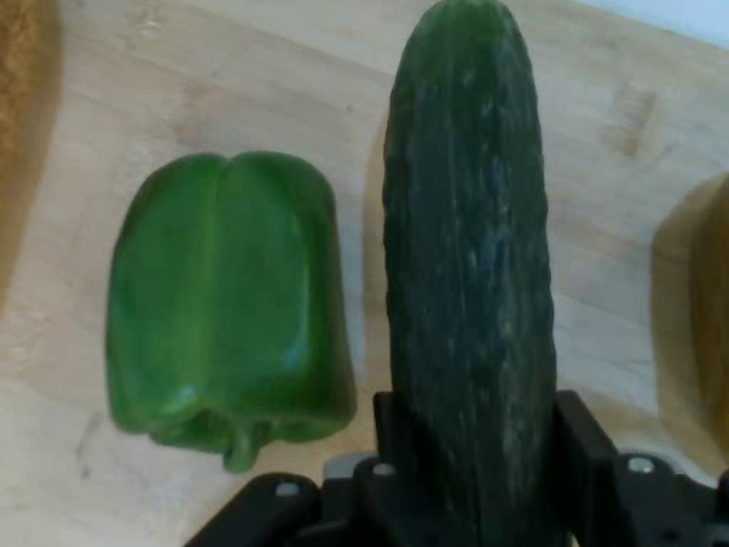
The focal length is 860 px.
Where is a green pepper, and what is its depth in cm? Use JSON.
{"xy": [227, 308], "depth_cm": 22.1}
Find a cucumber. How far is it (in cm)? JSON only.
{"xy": [469, 264], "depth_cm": 15.7}
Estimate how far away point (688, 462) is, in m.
0.25
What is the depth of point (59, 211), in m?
0.30
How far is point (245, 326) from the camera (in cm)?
21.9
